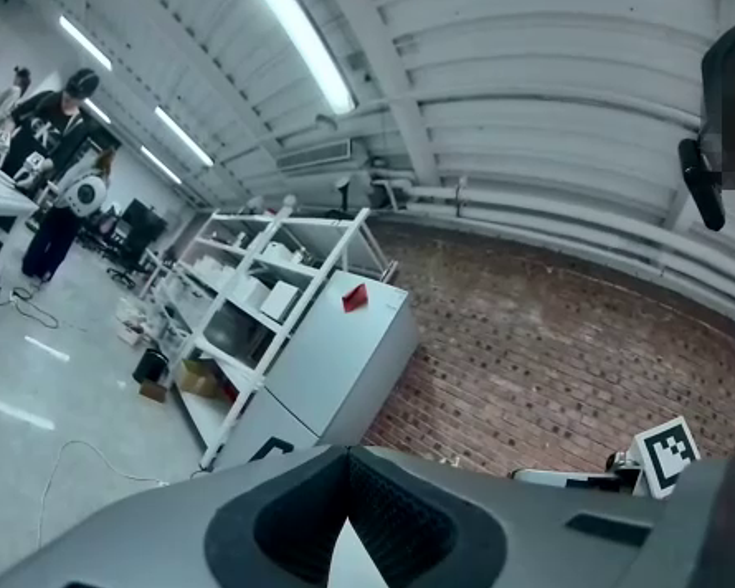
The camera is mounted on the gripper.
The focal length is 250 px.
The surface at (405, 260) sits 226.3 cm from the camera.
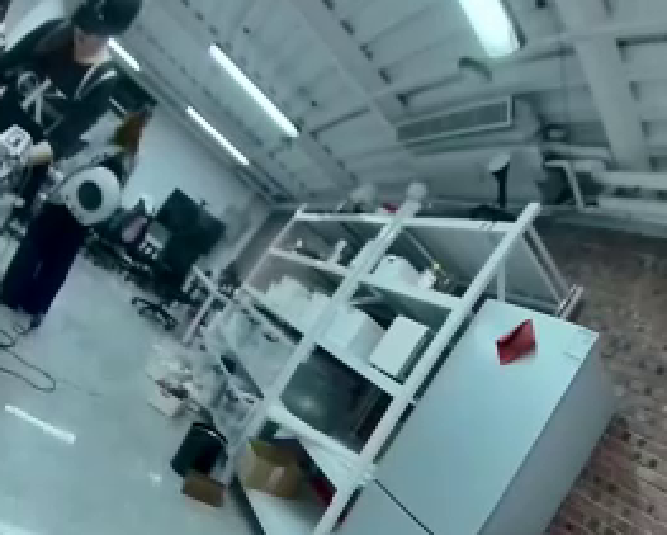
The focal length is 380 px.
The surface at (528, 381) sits 107.3 cm from the camera.
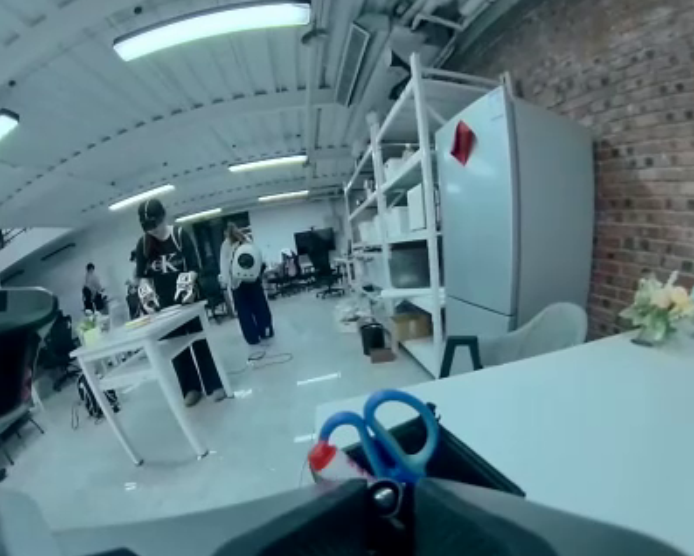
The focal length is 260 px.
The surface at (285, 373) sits 226.9 cm from the camera.
